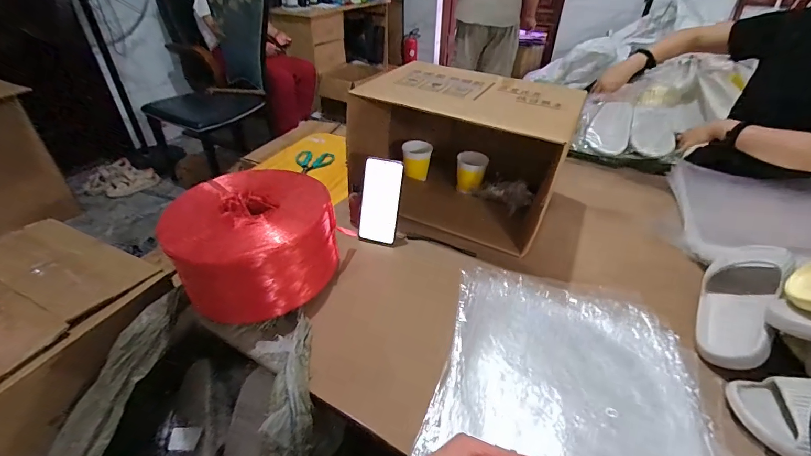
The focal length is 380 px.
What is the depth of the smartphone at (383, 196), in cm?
70.5
